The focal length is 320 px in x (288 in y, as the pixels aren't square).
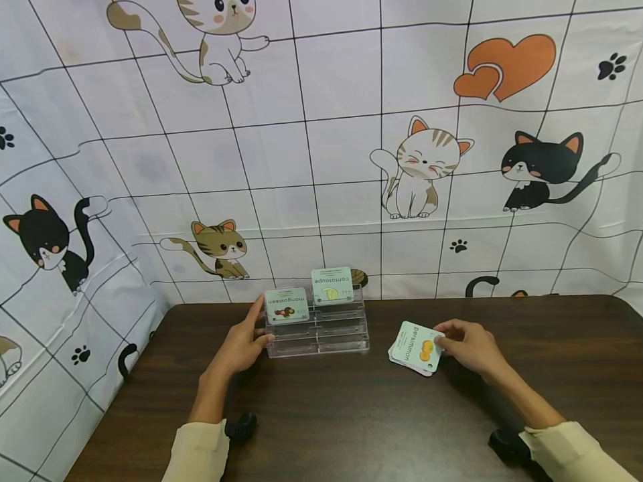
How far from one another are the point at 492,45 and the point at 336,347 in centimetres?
58.9

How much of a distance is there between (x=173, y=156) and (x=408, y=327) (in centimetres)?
55.8

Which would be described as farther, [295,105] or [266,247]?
[266,247]

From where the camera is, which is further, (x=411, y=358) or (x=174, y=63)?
(x=411, y=358)

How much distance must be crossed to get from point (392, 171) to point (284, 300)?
0.34m

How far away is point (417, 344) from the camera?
60.0cm

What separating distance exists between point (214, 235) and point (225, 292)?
170 millimetres

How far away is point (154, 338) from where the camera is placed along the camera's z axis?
0.70m

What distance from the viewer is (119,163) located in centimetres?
58.2

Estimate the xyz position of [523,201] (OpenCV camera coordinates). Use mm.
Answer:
(362, -79, 579)

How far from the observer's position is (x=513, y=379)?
451 millimetres

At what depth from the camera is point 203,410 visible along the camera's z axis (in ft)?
1.53

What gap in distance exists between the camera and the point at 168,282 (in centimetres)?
74.8

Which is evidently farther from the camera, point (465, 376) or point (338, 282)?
point (338, 282)

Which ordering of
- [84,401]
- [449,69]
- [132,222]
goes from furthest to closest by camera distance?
[132,222] → [84,401] → [449,69]

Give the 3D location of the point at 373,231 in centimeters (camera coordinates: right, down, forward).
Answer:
(10.2, -2.1, 62.7)

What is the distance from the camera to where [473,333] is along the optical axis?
535 millimetres

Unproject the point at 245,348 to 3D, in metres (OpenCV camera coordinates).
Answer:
(-0.131, 0.205, 0.549)

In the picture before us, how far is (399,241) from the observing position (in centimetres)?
64.3

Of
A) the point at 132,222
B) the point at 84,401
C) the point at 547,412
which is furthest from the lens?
the point at 132,222

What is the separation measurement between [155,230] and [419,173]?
536 millimetres

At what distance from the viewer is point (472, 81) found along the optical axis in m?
0.47

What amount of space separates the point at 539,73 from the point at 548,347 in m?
0.51
